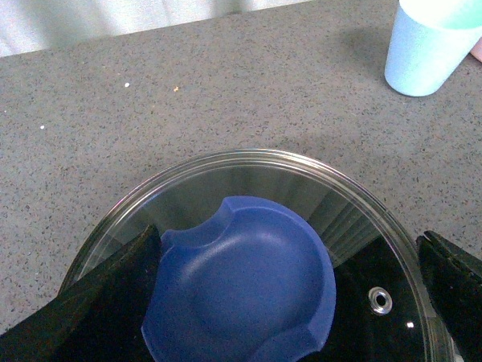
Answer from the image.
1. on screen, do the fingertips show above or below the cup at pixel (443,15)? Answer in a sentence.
The fingertips appear below the cup at pixel (443,15) in the image.
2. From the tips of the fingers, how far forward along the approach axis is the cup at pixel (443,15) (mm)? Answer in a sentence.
The fingertips would draw level with the cup at pixel (443,15) after a forward move of 251 mm.
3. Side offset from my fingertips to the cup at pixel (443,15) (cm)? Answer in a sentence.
Seen from the wrist camera, the cup at pixel (443,15) is offset from the fingertips by 16.6 cm to the right.
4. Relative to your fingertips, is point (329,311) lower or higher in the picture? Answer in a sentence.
In the picture, point (329,311) appears lower than the fingertips.
